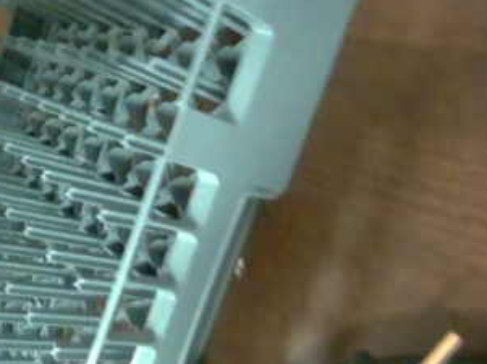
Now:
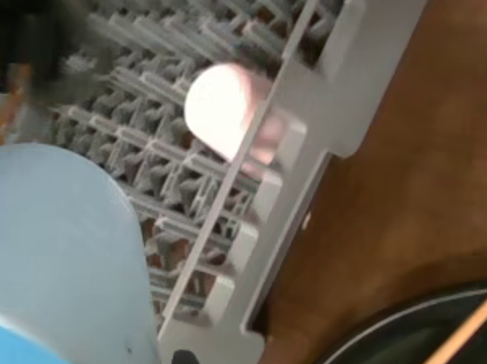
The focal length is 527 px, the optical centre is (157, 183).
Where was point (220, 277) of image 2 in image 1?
[140, 346]
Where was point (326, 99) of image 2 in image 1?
[236, 144]
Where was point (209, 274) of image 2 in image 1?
[126, 343]
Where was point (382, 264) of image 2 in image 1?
[311, 321]
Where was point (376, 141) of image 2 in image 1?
[303, 178]
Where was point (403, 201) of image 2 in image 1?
[331, 249]
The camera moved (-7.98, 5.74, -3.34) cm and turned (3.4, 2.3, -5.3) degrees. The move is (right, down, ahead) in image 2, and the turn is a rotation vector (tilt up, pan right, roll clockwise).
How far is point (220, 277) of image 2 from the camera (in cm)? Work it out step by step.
Match in image 1: (140, 346)
Lens distortion: small
Without the rotation = (140, 346) rotated by (-3.4, -2.3, 5.3) degrees = (101, 378)
Disparity in x = 101 - 220 = -119 px
Pixels from centre = 101 - 157 = -56 px
Depth = (focal length * move right - pixels from centre * move ahead) / disparity = (527 * (-7.98) - (-56) * (-3.34)) / (-119) = (-4205.46 - 187.04) / (-119) = -4392.5 / (-119) = 36.9 cm
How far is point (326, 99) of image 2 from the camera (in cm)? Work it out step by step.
Match in image 1: (236, 144)
Lens distortion: small
Without the rotation = (236, 144) rotated by (-3.4, -2.3, 5.3) degrees = (216, 182)
Disparity in x = 216 - 326 = -110 px
Pixels from centre = 216 - 157 = 59 px
Depth = (focal length * move right - pixels from centre * move ahead) / disparity = (527 * (-7.98) - 59 * (-3.34)) / (-110) = (-4205.46 - (-197.06)) / (-110) = -4008.4 / (-110) = 36.4 cm
